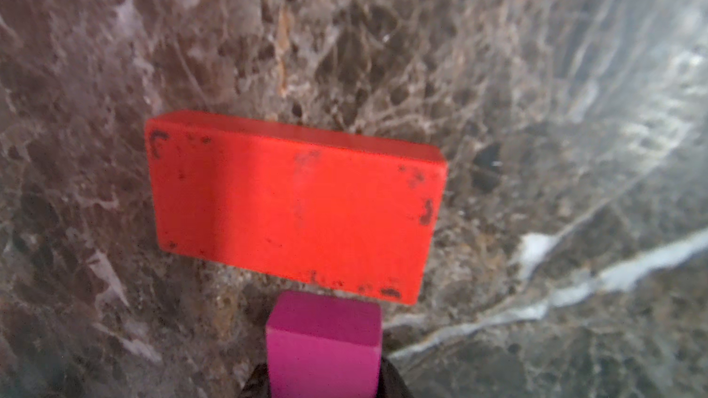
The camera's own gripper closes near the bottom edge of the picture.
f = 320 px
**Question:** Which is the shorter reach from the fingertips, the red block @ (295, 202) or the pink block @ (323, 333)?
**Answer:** The pink block

